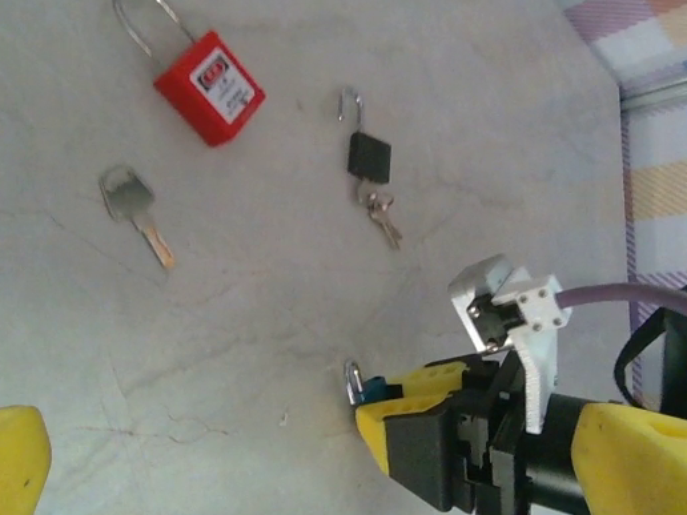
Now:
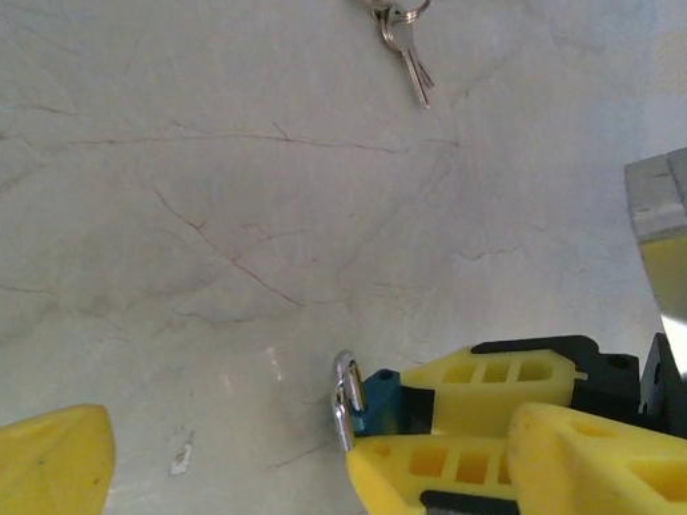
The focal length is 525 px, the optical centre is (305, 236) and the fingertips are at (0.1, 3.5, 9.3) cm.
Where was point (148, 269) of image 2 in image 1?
[270, 326]
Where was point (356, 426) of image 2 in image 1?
[360, 398]
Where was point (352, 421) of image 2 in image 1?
[358, 396]
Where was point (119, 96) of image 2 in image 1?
[261, 254]
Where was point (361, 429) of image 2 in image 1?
[362, 400]
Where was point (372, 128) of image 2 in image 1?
[369, 262]
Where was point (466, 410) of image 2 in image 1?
[416, 390]
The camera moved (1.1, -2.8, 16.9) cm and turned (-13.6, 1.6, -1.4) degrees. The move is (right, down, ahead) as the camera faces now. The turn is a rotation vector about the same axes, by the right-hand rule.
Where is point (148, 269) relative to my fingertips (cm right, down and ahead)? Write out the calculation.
Same point in image 1: (270, 326)
Lens distortion: small
Without the rotation = (270, 326) rotated by (13.6, -1.6, 1.4) degrees = (255, 199)
Shift in x = 255 - 148 = 107 px
Pixels from centre = 255 - 305 = -50 px
Depth = (focal length * move right - pixels from centre * move ahead) / shift = (525 * 1.1 - (-50) * 16.9) / 107 = (577.5 - (-845)) / 107 = 1422.5 / 107 = 13.3 cm
Right of the camera = (x - centre x) * depth / focal length = (148 - 305) * 13.3 / 525 = -4.0 cm
Down from the camera = (y - centre y) * depth / focal length = (269 - 236) * 13.3 / 525 = 0.8 cm
Offset = (right, down, depth) - fingertips = (-4.0, 0.8, 13.3) - (0.1, 3.5, 9.3) = (-4.1, -2.7, 4.0) cm
Between the fingers? no
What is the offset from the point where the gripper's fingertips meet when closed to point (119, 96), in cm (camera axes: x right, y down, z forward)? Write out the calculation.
Same point in image 1: (261, 254)
Lens distortion: small
Without the rotation = (261, 254) rotated by (13.6, -1.6, 1.4) degrees = (246, 126)
Shift in x = 246 - 119 = 127 px
Pixels from centre = 246 - 305 = -59 px
Depth = (focal length * move right - pixels from centre * move ahead) / shift = (525 * 1.1 - (-59) * 16.9) / 127 = (577.5 - (-997.1)) / 127 = 1574.6 / 127 = 12.4 cm
Right of the camera = (x - centre x) * depth / focal length = (119 - 305) * 12.4 / 525 = -4.4 cm
Down from the camera = (y - centre y) * depth / focal length = (96 - 236) * 12.4 / 525 = -3.3 cm
Offset = (right, down, depth) - fingertips = (-4.4, -3.3, 12.4) - (0.1, 3.5, 9.3) = (-4.5, -6.8, 3.1) cm
Between the fingers? no
